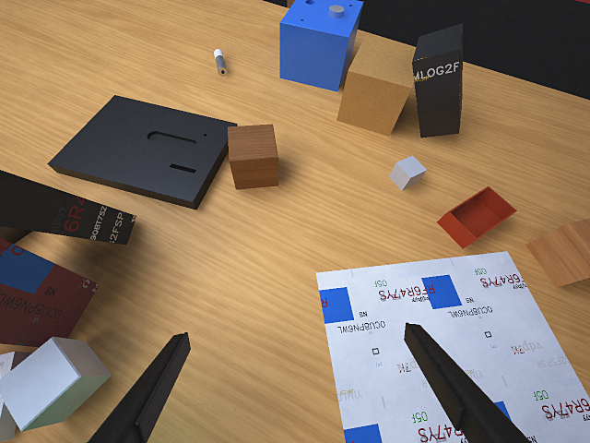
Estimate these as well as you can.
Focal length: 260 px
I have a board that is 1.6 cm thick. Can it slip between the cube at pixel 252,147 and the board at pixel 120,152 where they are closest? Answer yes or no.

no

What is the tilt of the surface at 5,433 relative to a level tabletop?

90 deg

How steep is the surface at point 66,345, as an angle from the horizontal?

90 deg

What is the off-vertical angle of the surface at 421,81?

0 deg

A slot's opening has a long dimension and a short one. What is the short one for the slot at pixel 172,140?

1.6 cm

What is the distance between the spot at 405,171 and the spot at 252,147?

17.3 cm

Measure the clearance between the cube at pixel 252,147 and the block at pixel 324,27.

15.5 cm

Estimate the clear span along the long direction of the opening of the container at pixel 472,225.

6.5 cm

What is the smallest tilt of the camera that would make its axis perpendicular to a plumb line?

61 deg

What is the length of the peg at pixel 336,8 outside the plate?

0.7 cm

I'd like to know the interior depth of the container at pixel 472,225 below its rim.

2.1 cm

